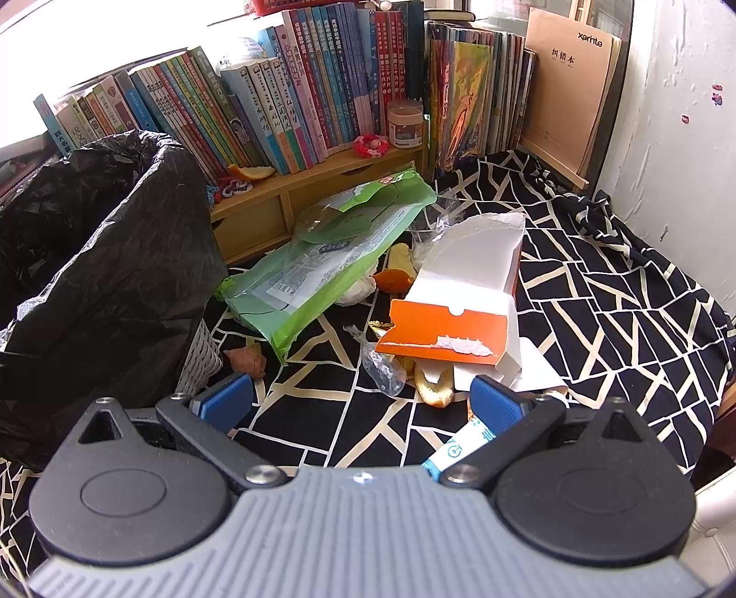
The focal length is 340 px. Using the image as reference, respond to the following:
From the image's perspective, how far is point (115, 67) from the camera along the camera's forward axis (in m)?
0.263

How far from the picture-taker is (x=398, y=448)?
27.1 centimetres

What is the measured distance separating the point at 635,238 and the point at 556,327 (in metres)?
0.245

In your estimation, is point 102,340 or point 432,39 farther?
point 432,39

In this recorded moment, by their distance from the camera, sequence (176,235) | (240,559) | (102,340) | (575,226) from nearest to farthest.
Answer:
(240,559), (102,340), (176,235), (575,226)

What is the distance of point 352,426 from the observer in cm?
29.0

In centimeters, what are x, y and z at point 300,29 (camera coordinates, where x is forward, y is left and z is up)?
(33.3, 8.0, 33.1)

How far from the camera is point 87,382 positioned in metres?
0.143

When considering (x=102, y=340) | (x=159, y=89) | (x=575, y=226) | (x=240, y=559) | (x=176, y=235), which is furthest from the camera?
(x=575, y=226)

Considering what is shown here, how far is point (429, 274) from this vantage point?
34.2cm

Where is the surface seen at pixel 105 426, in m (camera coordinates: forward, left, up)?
(0.064, 0.067, -0.035)

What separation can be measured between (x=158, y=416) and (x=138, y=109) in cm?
41.1

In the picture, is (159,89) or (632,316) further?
(632,316)

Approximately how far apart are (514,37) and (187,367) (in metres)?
0.648

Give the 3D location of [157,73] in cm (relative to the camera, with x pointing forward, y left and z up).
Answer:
(29.6, 25.2, 26.5)

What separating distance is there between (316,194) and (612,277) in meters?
0.447

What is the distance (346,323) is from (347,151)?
0.900ft

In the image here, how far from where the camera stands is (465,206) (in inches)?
20.20

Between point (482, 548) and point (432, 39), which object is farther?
point (432, 39)

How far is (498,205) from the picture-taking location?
1.704 ft

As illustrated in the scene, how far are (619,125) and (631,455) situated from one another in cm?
56.0

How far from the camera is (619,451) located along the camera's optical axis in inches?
2.01

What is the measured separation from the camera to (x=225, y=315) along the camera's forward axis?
38.4cm
